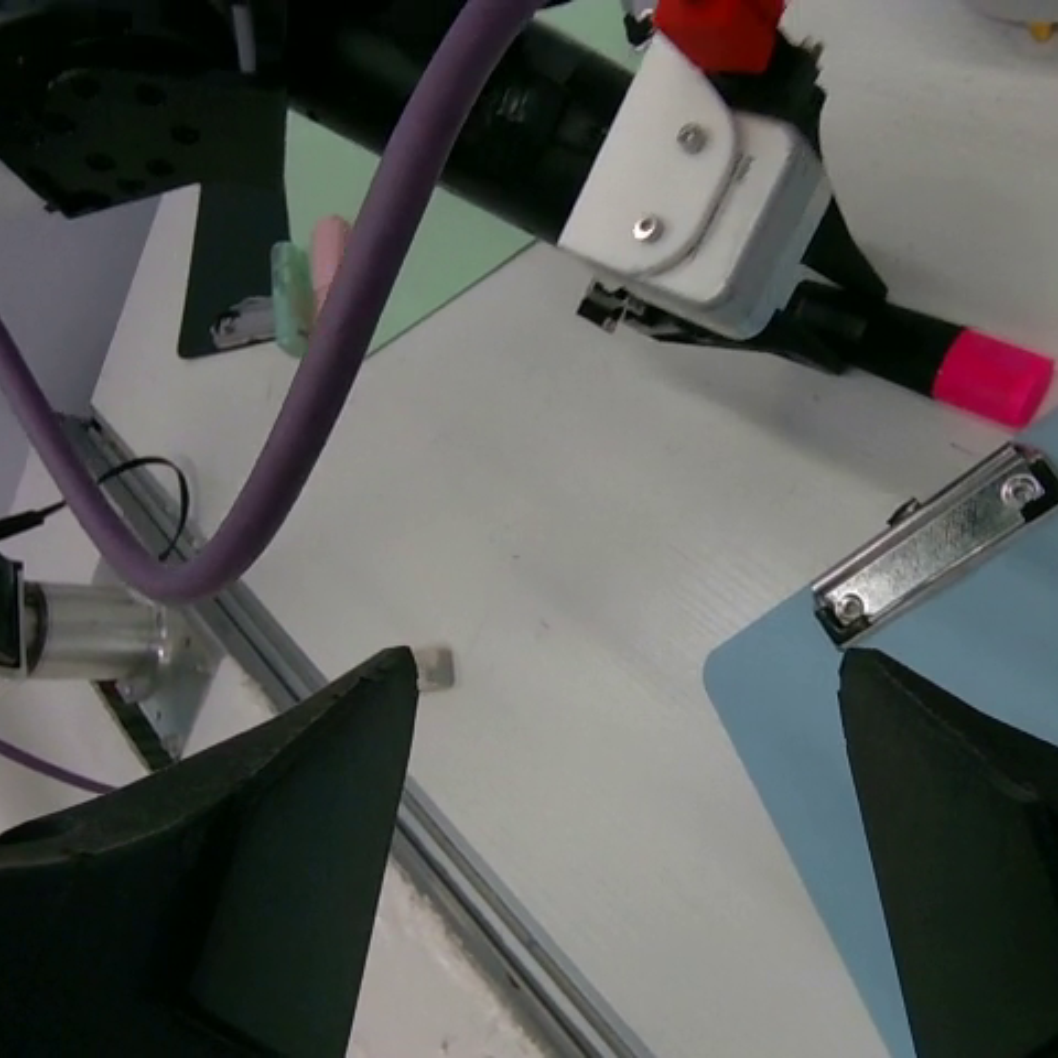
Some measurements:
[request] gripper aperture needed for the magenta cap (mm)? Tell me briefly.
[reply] Roughly 35 mm.
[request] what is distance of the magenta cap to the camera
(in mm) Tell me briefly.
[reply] Roughly 290 mm.
